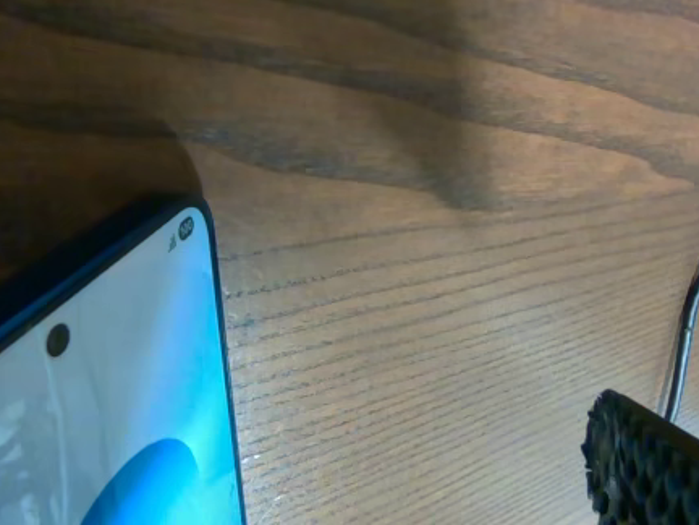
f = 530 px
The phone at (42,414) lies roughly 5 centimetres from the fingertips.
